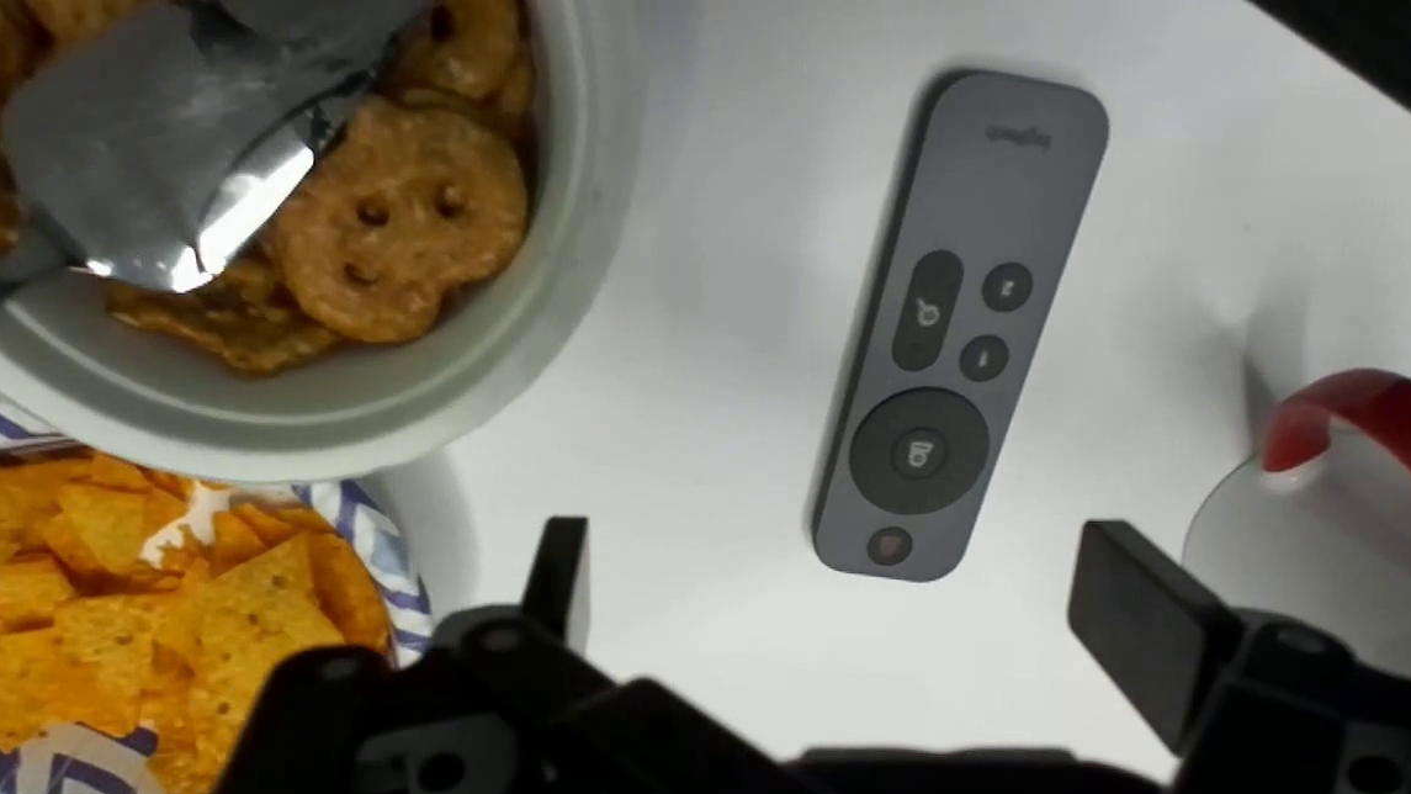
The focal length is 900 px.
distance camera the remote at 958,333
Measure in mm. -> 243 mm
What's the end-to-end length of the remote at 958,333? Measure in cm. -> 14.2 cm
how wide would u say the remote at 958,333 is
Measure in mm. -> 51 mm
